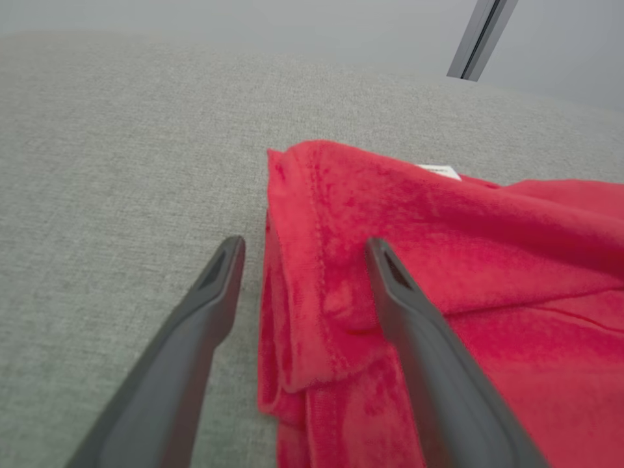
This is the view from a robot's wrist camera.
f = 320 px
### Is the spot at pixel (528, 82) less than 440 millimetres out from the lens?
no

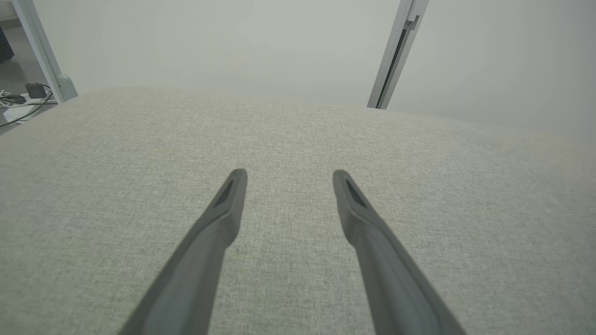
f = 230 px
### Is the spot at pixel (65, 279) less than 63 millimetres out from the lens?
no

